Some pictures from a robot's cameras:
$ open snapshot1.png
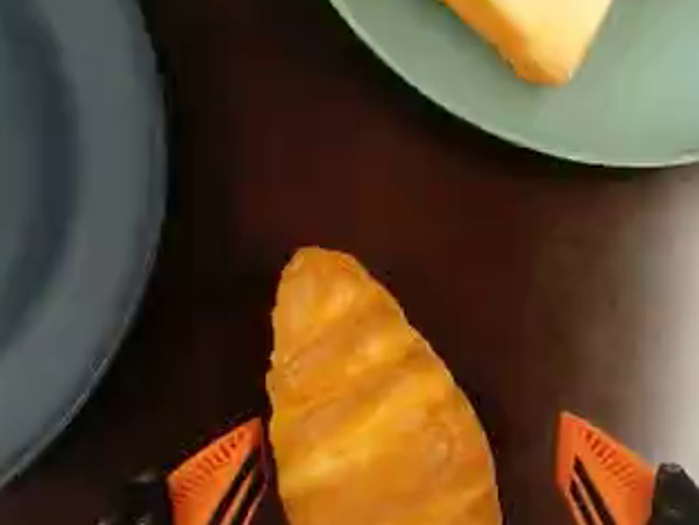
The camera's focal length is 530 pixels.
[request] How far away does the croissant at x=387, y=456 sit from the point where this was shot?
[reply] 0.144 meters
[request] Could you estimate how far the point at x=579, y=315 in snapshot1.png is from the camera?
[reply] 0.193 meters
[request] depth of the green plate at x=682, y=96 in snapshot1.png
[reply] 0.191 meters
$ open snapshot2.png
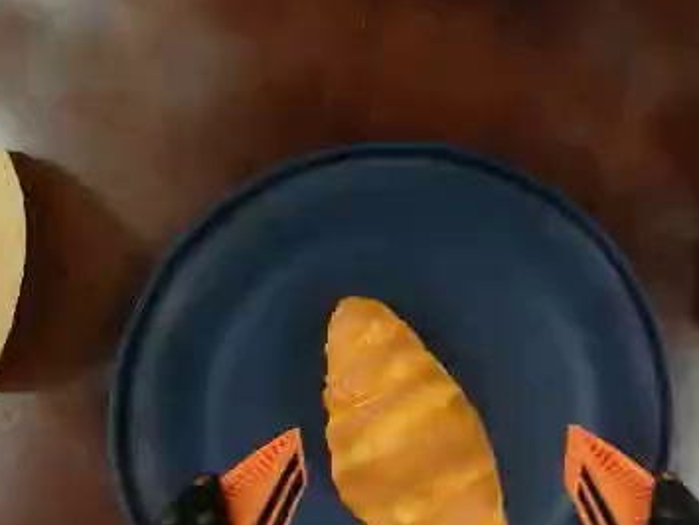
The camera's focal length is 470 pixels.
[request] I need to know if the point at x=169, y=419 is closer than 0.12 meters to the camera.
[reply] no
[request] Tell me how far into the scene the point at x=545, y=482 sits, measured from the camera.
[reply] 0.204 meters
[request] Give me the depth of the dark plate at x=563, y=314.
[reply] 0.214 meters
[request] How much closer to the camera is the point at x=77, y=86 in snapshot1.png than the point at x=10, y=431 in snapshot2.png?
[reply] 0.055 meters
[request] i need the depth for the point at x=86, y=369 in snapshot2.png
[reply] 0.237 meters
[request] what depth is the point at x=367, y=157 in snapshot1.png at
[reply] 0.194 meters
